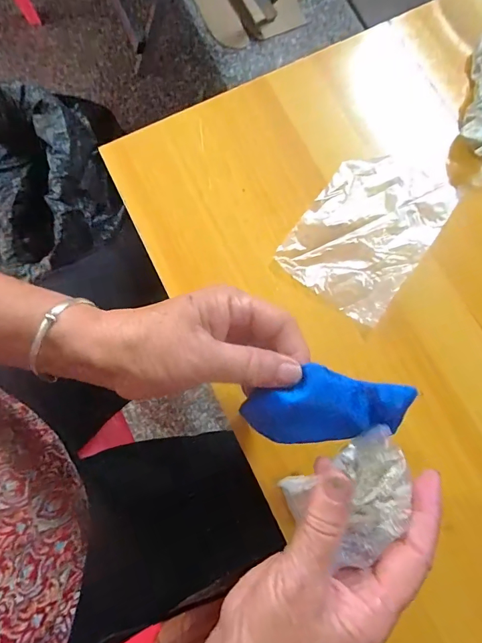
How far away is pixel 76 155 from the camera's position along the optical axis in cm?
63.7

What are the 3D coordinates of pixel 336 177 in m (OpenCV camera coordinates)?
(0.083, -0.125, 0.355)

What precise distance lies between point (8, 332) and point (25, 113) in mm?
574

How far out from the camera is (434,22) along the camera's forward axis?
1.282 feet

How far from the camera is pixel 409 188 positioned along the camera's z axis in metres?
0.35

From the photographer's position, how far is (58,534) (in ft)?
1.06

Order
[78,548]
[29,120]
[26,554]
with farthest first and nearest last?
[29,120] > [78,548] > [26,554]

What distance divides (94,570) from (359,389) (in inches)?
14.21

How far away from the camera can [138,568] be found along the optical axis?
1.396 feet

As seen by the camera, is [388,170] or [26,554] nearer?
[26,554]

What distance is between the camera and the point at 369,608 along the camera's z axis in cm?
20.3

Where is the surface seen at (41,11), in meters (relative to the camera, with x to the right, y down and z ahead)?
(-0.514, -0.800, 1.055)

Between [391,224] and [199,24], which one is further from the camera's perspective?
[199,24]

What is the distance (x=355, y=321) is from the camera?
1.076ft

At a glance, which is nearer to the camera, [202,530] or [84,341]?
[84,341]

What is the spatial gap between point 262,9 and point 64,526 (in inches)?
44.88

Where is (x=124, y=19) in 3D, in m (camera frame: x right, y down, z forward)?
(-0.292, -0.758, 1.027)

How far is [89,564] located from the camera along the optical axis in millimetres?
422

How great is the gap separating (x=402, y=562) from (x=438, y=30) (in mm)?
455

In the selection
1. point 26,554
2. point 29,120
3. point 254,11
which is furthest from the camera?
point 254,11

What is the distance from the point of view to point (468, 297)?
0.33 m

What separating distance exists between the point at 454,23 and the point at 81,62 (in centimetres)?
93.0

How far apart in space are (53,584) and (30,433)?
0.12 metres
